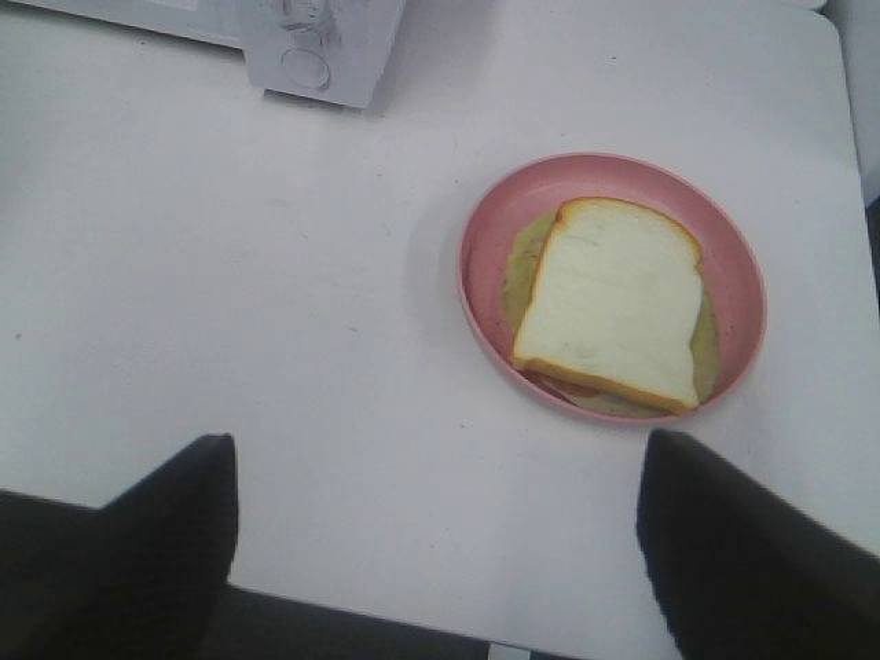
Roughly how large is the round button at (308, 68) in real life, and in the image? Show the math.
True span ≈ 3.6 cm
Edge pixels: (280, 62), (329, 74)
Span in pixels = √((329 - 280)² + (74 - 62)²) = 50 px
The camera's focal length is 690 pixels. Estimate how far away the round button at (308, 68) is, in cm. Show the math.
Depth = focal length × true span / span in pixels = 690 × 3.6 / 50 = 49.7 cm
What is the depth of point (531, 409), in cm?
44.2
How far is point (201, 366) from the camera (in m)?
0.436
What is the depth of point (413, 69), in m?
0.575
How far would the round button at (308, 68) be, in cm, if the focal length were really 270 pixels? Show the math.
Depth = focal length × true span / span in pixels = 270 × 3.6 / 50 = 19.4 cm
